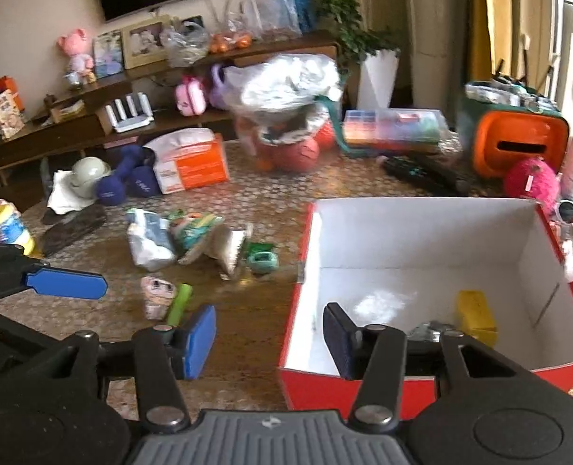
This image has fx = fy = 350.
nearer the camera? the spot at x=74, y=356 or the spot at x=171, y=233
The spot at x=74, y=356.

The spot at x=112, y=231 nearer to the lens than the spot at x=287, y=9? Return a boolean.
True

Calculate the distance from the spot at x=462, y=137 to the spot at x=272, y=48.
1279 millimetres.

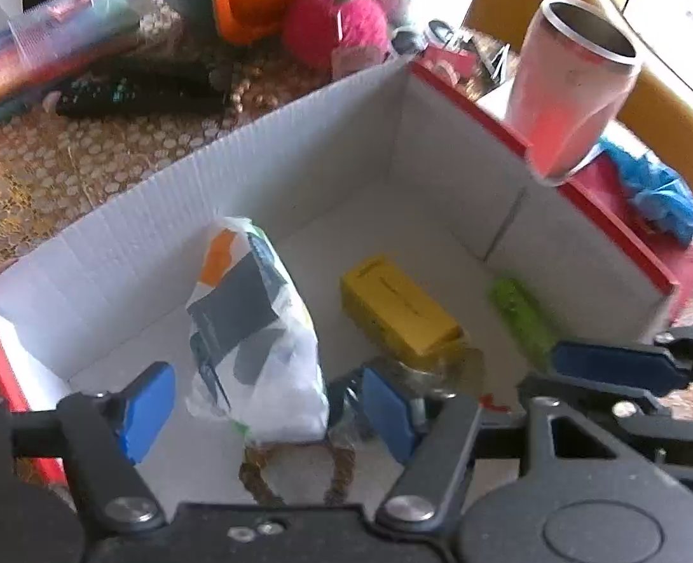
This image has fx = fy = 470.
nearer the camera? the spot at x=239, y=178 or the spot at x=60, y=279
The spot at x=60, y=279.

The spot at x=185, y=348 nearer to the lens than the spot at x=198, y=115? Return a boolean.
True

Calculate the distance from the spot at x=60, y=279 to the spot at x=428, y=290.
223 millimetres.

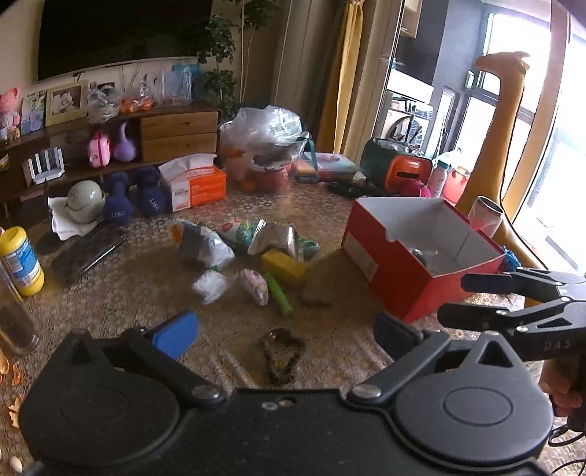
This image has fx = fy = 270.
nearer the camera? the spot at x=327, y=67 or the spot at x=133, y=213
The spot at x=133, y=213.

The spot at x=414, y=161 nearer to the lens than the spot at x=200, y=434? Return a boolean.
False

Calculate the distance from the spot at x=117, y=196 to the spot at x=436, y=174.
852 millimetres.

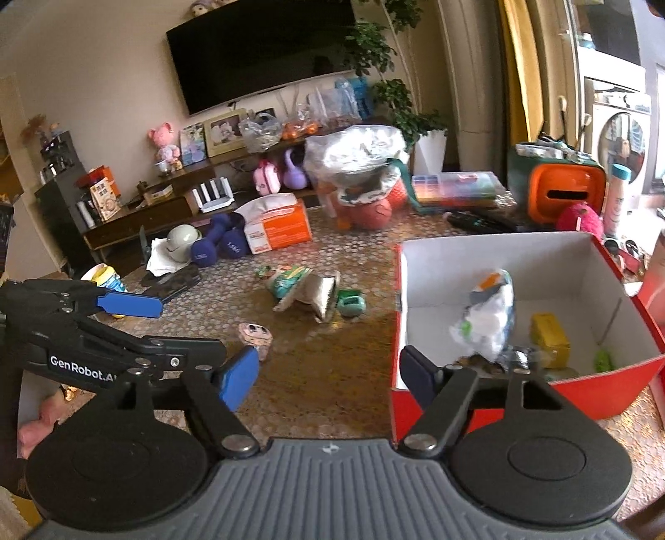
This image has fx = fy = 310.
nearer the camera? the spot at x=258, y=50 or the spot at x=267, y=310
The spot at x=267, y=310.

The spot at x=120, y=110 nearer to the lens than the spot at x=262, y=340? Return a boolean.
False

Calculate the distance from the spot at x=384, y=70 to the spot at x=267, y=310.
1663 millimetres.

